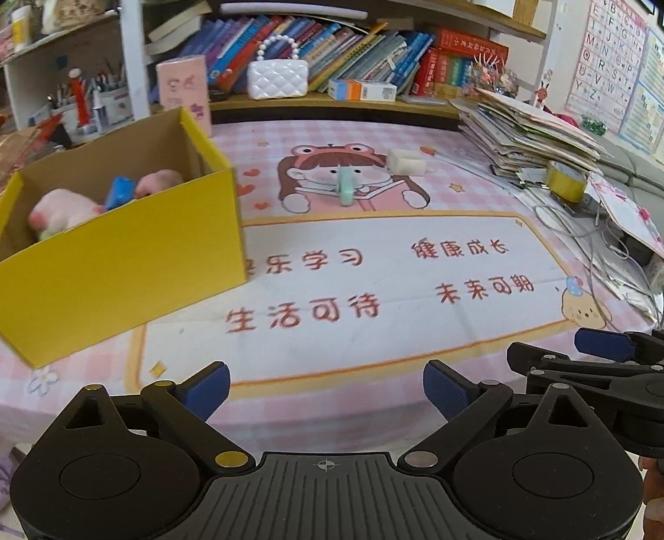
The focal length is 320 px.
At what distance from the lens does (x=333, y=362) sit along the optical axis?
0.246 metres

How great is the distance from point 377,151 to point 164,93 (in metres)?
0.391

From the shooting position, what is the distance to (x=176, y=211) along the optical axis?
0.207 metres

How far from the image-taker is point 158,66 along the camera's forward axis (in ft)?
1.345

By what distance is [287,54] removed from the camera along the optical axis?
0.586 meters

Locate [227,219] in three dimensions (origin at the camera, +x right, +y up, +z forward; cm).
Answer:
(-8.0, 3.9, 23.8)

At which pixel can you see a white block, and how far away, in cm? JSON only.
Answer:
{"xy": [406, 161], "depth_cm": 46.5}

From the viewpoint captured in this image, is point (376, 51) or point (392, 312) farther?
point (376, 51)

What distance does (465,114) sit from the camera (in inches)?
26.32

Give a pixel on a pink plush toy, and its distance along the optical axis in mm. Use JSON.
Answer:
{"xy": [62, 210], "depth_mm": 260}

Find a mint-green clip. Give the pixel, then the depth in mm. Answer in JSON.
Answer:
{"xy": [346, 186], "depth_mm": 392}

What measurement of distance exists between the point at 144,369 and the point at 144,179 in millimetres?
228

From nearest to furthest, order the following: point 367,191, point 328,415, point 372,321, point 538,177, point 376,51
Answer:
point 328,415, point 372,321, point 367,191, point 538,177, point 376,51

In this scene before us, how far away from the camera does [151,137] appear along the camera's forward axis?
33.2 centimetres

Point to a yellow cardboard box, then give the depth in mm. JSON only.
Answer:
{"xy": [114, 264], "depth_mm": 199}

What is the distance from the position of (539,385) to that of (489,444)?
92mm

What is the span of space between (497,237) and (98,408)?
1.450 feet

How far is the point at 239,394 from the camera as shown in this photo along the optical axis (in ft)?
0.720

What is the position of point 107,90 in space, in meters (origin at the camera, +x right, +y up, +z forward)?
(-0.587, 0.487, 0.603)

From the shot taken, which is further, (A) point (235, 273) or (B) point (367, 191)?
(B) point (367, 191)

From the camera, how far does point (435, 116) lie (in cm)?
68.8
